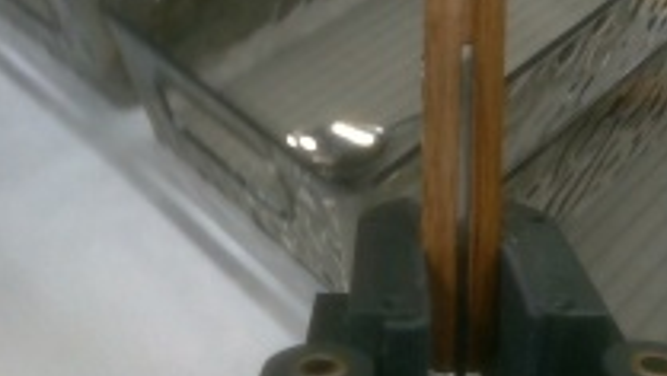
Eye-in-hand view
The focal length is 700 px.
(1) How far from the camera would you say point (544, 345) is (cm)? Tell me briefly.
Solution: Point (544, 345) sits about 7.2 centimetres away.
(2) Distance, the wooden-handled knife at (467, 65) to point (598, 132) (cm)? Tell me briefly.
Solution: About 18.7 centimetres apart.
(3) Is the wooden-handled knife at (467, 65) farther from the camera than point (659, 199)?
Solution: no
